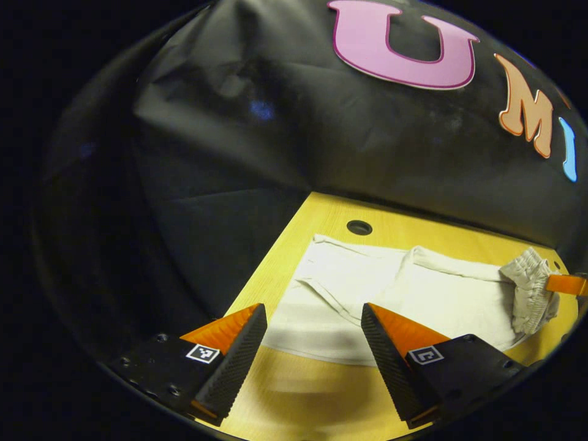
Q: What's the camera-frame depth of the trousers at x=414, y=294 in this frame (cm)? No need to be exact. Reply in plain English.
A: Around 22 cm.
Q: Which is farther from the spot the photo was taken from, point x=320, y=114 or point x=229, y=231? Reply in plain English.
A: Point x=229, y=231 is deeper.
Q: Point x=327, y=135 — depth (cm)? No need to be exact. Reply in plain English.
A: Estimated at 35 cm.
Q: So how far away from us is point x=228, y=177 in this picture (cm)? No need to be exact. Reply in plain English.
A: 40 cm or so.
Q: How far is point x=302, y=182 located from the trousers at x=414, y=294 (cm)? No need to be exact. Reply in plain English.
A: They're about 36 cm apart.
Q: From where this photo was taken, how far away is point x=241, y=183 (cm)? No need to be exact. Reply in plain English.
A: About 42 cm from the camera.
